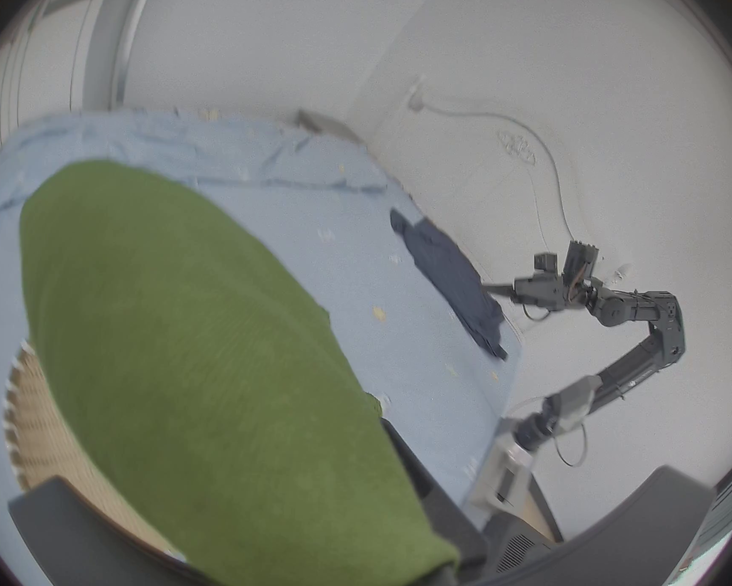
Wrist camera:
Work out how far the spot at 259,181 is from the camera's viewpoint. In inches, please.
20.8 inches
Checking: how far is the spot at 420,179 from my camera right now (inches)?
44.7 inches
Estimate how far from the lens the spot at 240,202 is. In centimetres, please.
45.9 centimetres
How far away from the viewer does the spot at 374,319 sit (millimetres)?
478 millimetres
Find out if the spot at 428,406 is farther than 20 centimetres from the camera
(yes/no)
Yes
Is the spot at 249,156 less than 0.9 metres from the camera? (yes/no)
Yes
